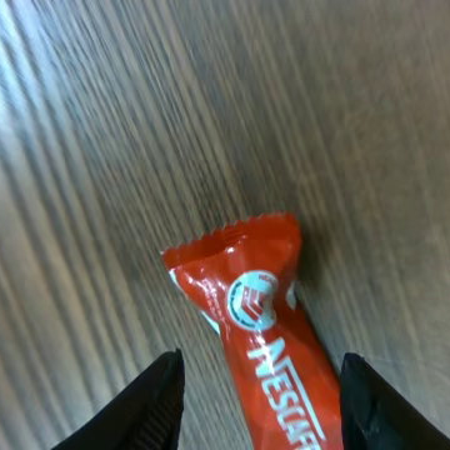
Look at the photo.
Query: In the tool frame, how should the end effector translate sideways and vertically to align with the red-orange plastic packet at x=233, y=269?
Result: Left 0.006 metres, then up 0.022 metres.
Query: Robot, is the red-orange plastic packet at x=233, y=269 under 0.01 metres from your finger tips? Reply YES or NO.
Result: NO.
